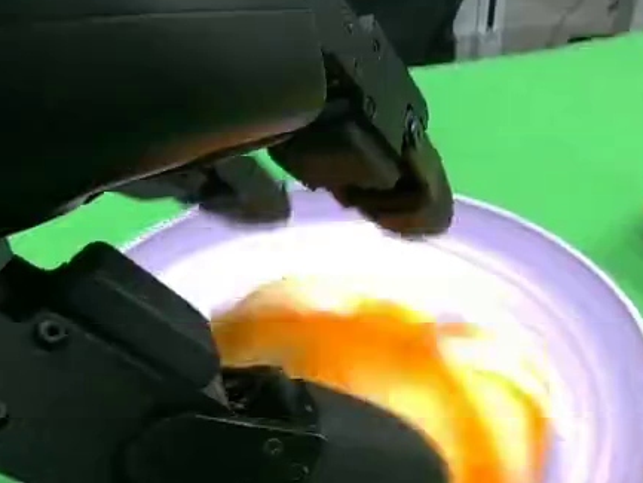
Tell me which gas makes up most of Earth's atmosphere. Nitrogen makes up most of Earth's atmosphere.
pixel x=514, y=158 vs the plate at x=619, y=363, which is further away pixel x=514, y=158
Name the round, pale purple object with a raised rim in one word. Plate
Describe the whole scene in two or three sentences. A black robotic hand with several fingers is spread open over a pale purple plate with a brightly lit white centre. A blurry orange and yellow item lies on the plate, which sits on a bright green surface. Some dark and grey things are partly visible in the background.
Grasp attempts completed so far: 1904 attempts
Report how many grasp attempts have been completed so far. 1904 grasp attempts have been completed so far.
Relative to pixel x=480, y=454, how far back does pixel x=472, y=237 sit (inches)? A rough figure will do. Digits only. 5
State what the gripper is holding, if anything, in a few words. Nothing clearly held; its fingers look open
